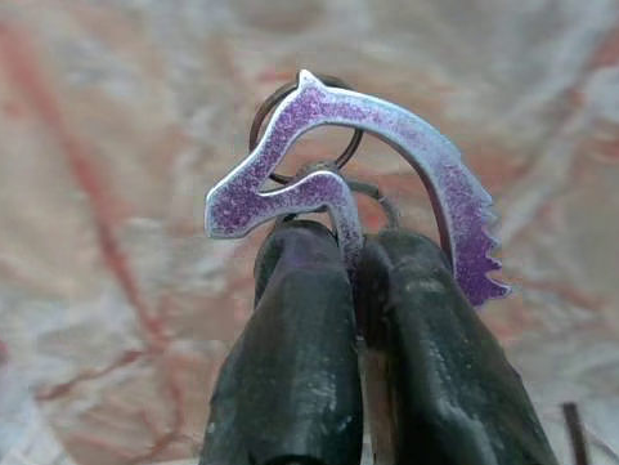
range to the spot at pixel (469, 58) (cm): 38.1
the spot at pixel (40, 236) distance from viewpoint (cm): 43.9
relative depth the spot at pixel (57, 327) wrt the purple horse-head metal key fob located at (335, 192) (cm): 39.9
